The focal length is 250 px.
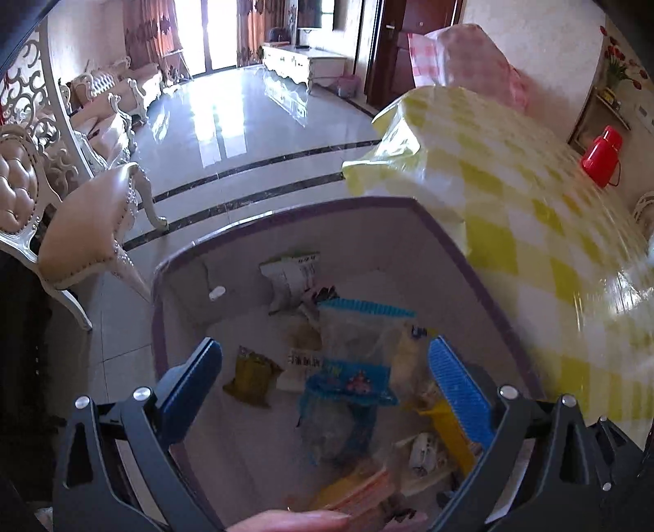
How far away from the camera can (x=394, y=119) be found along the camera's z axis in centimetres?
38.7

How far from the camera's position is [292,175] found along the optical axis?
150.8 centimetres

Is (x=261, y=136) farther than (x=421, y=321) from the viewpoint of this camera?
Yes

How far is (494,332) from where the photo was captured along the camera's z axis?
0.592 ft

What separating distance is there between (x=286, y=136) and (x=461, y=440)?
6.871ft

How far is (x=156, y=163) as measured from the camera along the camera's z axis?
158.4 cm

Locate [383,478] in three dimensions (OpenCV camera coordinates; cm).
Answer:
(4.6, 16.9, 14.7)

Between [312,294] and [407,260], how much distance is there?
0.115 meters

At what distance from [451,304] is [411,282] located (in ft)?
0.209

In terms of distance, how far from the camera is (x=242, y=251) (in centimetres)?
21.3

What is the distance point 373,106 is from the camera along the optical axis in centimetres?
235.2

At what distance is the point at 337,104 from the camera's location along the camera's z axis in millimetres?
2297

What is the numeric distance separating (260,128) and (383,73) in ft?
4.720

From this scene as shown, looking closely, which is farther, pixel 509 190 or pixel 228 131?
pixel 228 131

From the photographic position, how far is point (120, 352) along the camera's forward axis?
30.84 inches

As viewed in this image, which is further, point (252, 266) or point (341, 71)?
point (341, 71)

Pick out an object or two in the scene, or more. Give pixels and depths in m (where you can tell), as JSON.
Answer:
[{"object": "red flask", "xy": [603, 156]}, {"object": "glossy tiled floor", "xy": [245, 139], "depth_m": 1.773}, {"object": "yellow-and-white checked cloth", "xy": [531, 213], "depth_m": 0.234}, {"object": "cream padded chair", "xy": [82, 229]}]

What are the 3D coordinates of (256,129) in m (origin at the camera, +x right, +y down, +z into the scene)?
(-0.593, -1.192, 1.874)
